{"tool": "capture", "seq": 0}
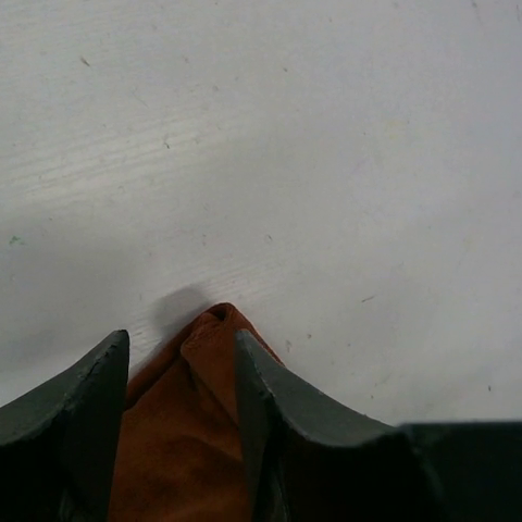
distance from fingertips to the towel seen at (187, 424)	9.7 cm
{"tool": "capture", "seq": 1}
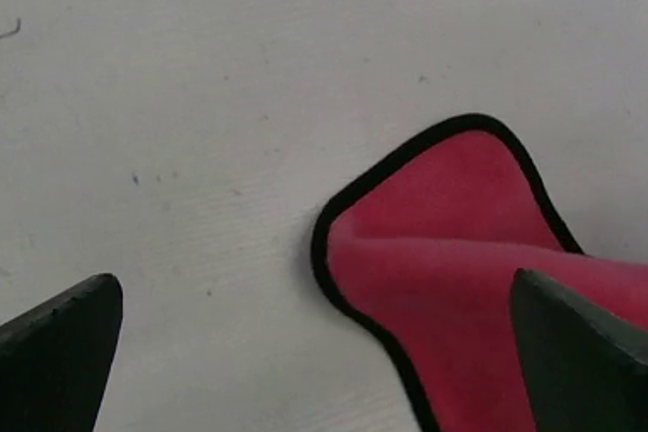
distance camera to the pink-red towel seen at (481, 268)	29.8 cm
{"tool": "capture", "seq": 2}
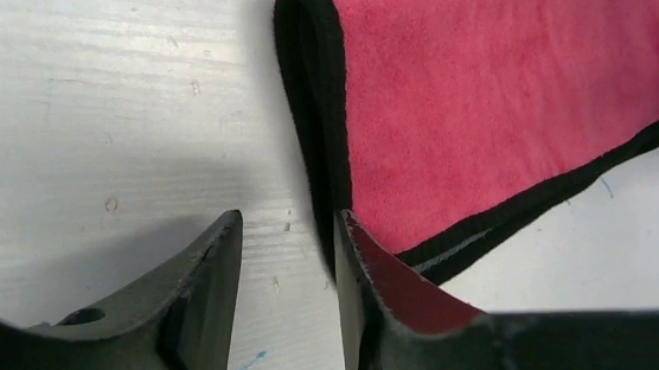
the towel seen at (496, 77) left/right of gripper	right
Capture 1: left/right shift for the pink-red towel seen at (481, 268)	6.6 cm right
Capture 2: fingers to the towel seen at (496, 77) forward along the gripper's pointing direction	9.4 cm
